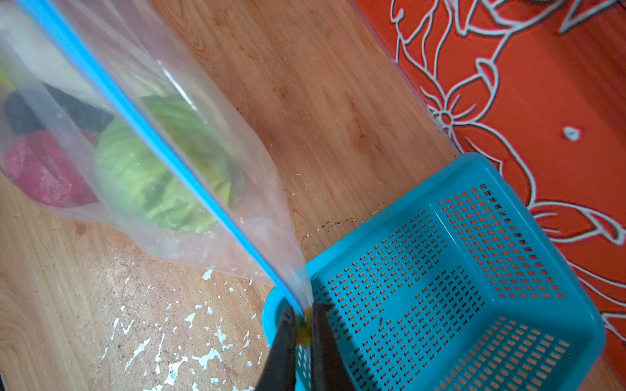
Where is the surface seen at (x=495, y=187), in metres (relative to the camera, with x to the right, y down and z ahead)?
(0.251, -0.011, 0.320)

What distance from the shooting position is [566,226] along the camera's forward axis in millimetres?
385

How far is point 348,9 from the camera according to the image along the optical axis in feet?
1.59

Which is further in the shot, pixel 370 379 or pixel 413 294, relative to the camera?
pixel 413 294

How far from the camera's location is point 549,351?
299 millimetres

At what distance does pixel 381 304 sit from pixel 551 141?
0.34 metres

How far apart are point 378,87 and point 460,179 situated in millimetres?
227

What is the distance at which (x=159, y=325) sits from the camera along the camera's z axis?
0.28m

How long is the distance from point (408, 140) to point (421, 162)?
0.156 feet

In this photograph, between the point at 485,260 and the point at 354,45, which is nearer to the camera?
the point at 485,260

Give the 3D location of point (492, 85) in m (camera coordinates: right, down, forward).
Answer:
(0.296, -0.170, 0.377)

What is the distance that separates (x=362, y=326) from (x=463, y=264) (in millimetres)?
202

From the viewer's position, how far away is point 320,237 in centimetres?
35.3

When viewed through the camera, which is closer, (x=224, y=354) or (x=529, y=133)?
(x=224, y=354)

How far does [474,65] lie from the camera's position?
15.14 inches

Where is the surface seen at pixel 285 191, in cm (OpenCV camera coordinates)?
(-4.5, -0.6, 35.9)

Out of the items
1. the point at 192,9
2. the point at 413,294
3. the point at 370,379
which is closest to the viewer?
the point at 370,379

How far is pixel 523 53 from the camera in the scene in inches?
13.00

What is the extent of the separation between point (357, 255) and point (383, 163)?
0.528ft

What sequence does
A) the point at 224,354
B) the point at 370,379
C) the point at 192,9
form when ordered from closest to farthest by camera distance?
1. the point at 224,354
2. the point at 370,379
3. the point at 192,9

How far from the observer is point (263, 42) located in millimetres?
420

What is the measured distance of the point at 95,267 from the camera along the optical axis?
282mm
